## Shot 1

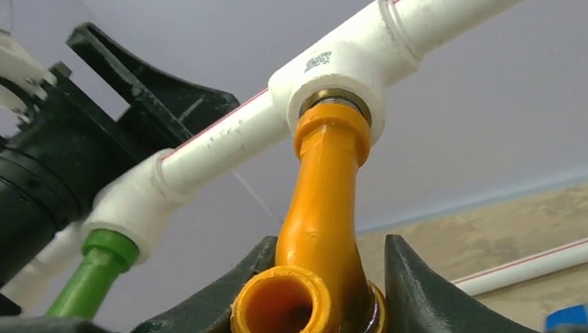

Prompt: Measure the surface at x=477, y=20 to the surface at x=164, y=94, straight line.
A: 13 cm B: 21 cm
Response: B

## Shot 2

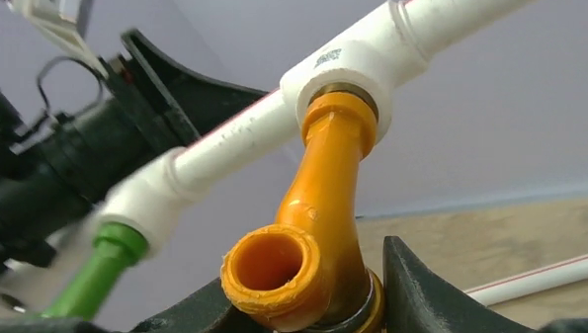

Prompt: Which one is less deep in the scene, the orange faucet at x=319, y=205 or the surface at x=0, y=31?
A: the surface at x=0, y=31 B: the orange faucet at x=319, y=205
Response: B

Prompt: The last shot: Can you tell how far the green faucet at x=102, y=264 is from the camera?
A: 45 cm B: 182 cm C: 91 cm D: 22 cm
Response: D

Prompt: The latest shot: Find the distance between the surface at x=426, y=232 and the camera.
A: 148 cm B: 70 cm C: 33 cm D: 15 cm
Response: B

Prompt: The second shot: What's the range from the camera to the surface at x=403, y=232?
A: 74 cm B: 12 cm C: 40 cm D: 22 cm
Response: A

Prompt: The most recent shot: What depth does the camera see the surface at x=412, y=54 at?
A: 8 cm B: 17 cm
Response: B

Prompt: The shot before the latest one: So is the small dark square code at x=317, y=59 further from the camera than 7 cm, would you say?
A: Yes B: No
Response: A

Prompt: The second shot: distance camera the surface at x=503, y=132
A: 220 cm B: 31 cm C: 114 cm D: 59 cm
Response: D

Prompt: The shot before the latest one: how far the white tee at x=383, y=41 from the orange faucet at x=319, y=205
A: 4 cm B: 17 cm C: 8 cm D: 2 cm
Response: C

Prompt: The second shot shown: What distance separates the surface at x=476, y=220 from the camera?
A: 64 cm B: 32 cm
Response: A

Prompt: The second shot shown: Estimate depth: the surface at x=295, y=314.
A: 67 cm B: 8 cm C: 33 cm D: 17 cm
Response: B

